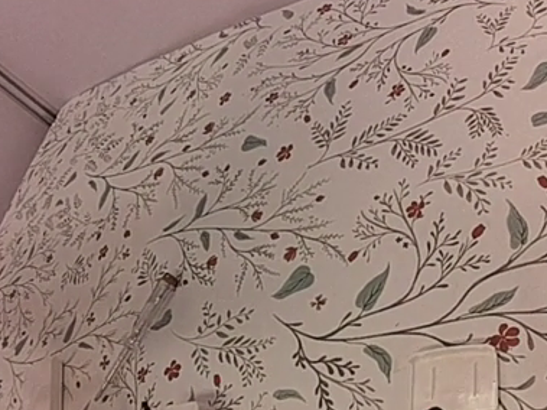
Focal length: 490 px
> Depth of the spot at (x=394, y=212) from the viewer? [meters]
approximately 0.318 meters
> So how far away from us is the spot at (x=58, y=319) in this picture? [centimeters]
approximately 49.8 centimeters
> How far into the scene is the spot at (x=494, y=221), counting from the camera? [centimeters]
approximately 27.1 centimeters
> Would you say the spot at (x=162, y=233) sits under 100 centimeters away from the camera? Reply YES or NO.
YES
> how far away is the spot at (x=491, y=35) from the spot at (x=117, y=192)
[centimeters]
approximately 43.0 centimeters
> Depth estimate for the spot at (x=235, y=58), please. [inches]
approximately 22.0 inches
